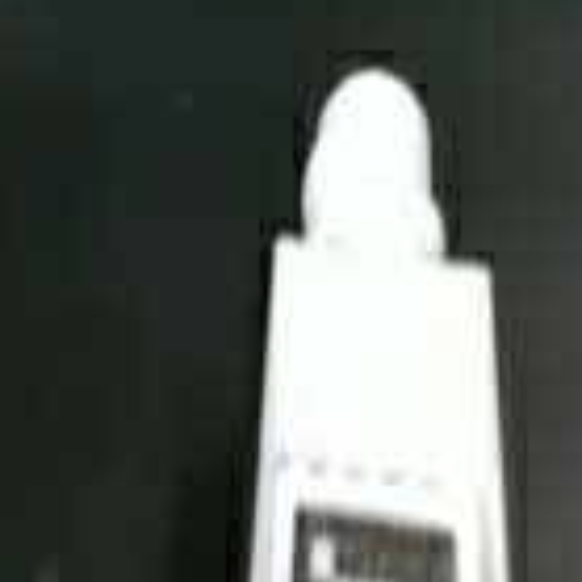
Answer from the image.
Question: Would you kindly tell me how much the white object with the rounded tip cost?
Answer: I'm sorry, but the photo can't show how much it cost.

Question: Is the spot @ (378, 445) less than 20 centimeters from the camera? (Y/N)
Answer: Y

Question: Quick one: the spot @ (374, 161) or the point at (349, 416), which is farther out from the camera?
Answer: My answer is the spot @ (374, 161).

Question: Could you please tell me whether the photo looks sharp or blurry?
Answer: It looks blurry.

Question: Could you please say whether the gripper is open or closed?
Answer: I can't tell; no gripper jaws are clearly visible.

